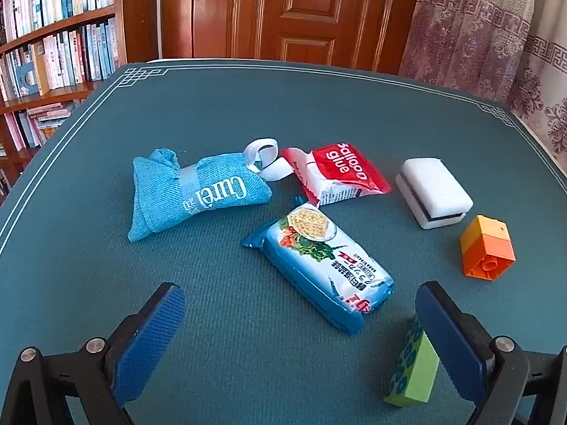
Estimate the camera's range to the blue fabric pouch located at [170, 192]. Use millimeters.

168

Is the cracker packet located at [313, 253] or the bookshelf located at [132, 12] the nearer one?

cracker packet

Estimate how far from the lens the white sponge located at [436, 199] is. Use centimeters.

20.4

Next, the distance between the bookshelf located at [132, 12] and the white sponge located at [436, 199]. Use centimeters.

86.3

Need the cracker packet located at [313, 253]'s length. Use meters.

0.080

